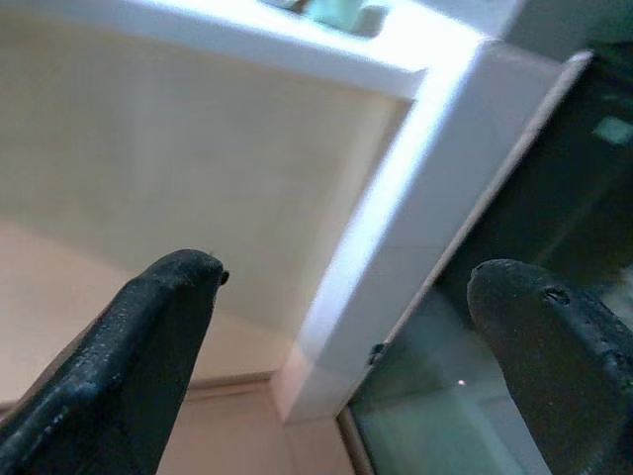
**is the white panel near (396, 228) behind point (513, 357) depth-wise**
Yes

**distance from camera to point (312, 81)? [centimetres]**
Around 41.5 cm.

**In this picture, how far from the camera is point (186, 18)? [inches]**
That's 13.1 in.

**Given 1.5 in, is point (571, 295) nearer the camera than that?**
No

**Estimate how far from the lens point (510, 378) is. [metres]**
Maybe 0.088 m.

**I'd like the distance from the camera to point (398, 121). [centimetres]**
Point (398, 121) sits about 45.6 cm away.

